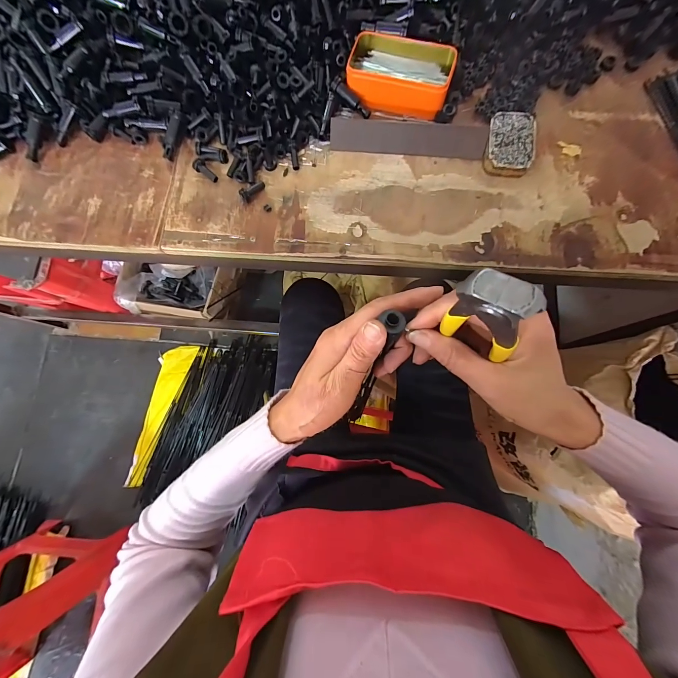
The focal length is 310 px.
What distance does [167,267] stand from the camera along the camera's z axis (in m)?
0.962

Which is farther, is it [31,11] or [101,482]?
[101,482]

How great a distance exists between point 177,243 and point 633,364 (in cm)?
78.1

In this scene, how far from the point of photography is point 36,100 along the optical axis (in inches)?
17.55

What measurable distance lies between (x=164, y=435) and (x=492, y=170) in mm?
1167

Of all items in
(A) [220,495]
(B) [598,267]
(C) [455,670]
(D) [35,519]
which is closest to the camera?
(C) [455,670]

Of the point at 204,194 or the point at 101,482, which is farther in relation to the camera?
the point at 101,482

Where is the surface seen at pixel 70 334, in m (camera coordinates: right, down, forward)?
(-1.011, -0.019, 1.149)

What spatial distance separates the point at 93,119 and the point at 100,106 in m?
0.022

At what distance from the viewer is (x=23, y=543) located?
2.966 ft

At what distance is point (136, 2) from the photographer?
411 mm

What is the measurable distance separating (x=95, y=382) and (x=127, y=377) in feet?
0.376

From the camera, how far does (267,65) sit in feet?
1.362

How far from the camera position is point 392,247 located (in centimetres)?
41.6

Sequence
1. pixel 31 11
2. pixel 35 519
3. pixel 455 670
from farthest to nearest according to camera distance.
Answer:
pixel 35 519, pixel 31 11, pixel 455 670

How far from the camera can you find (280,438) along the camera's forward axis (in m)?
0.250

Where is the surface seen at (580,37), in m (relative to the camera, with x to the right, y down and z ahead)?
(0.355, -0.442, 0.450)

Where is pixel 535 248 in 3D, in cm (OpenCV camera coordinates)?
(25.6, -11.8, 40.0)

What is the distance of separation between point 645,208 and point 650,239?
44mm

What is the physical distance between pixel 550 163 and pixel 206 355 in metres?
1.094

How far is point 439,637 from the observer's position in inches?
7.00

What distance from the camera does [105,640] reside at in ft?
0.722

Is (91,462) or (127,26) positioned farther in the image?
(91,462)
